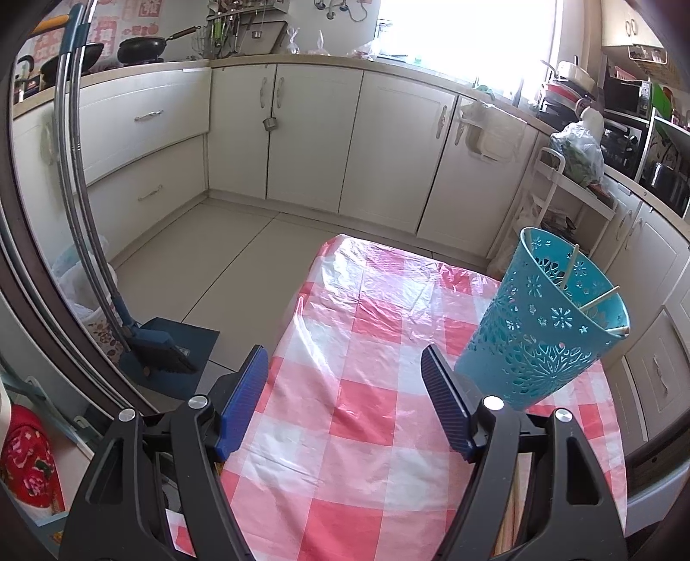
- How much extra distance from the camera does the red-and-white checked tablecloth near (358, 414) have compared with the teal perforated basket near (546, 332)?
Options: 119 millimetres | 68 millimetres | 39 millimetres | 206 millimetres
- 68 millimetres
- What's the z-distance of the spot at pixel (327, 64) from the camera?
Options: 1678 millimetres | 786 millimetres
- 786 millimetres
- Depth of the spot at pixel (368, 257) from the viewer?
Options: 110 millimetres | 371 millimetres | 60 millimetres | 202 millimetres
- 371 millimetres
- which is nearer, the spot at pixel (355, 364) or the spot at pixel (239, 179)
Options: the spot at pixel (239, 179) | the spot at pixel (355, 364)
- the spot at pixel (355, 364)
